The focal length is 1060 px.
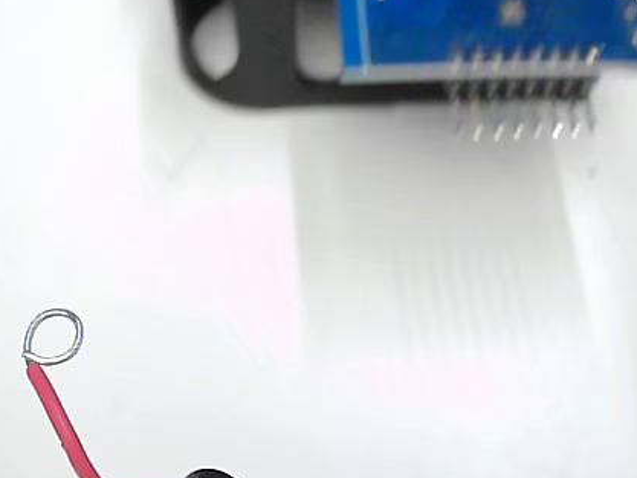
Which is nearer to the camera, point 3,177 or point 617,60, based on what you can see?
point 617,60

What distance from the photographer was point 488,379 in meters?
0.304

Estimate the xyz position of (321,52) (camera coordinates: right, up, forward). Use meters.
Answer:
(0.001, 0.064, 0.358)

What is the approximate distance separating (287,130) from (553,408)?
0.416 feet

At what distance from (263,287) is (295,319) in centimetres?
1.5

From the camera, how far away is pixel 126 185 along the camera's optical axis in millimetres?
339

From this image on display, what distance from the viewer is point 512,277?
32.1 centimetres

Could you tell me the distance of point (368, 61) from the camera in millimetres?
269

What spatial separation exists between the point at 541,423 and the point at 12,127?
0.203 meters

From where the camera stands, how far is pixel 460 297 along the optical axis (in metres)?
0.318

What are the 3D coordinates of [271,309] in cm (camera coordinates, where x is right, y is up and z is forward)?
(-1.4, -2.1, 31.6)

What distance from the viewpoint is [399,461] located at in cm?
29.2

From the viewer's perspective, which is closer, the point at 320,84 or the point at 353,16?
the point at 353,16

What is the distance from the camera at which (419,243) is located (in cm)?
32.8

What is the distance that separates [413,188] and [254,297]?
6.3 centimetres

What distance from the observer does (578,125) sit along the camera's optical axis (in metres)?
0.351
